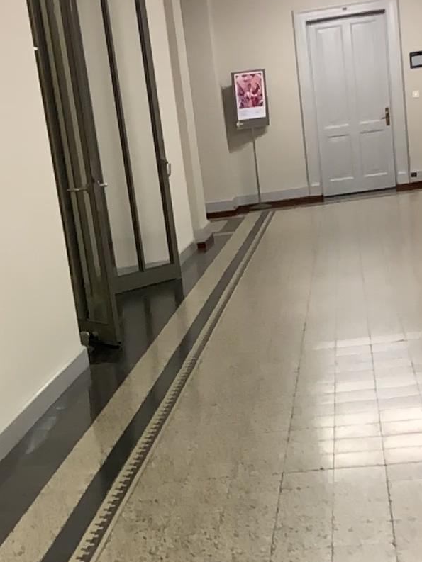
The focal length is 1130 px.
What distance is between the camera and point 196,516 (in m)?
4.07

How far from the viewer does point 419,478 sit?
417 cm

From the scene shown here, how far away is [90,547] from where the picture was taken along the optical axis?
3909 millimetres

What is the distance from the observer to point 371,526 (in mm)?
3770
